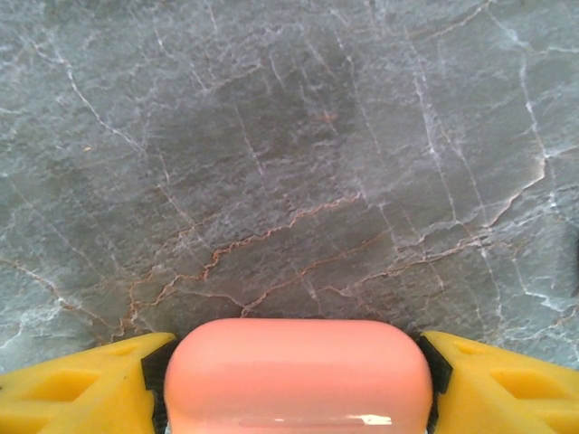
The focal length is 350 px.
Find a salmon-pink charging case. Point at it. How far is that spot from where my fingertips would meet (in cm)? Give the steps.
Where the fingertips would meet: pixel (294, 347), depth: about 9.3 cm
Salmon-pink charging case: pixel (244, 375), depth: about 6.9 cm
Ahead = object depth - fingertip depth = 6.9 - 9.3 = -2.4 cm
Right of the fingertips: about -1.0 cm
Down from the fingertips: about -0.4 cm
Straight-line distance = sqrt(ahead^2 + right^2 + down^2) = sqrt((-2.4)^2 + (-1.0)^2 + (-0.4)^2) = 2.6 cm
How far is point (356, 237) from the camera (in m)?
0.083
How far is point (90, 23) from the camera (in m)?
0.067
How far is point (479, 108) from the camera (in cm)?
7.4
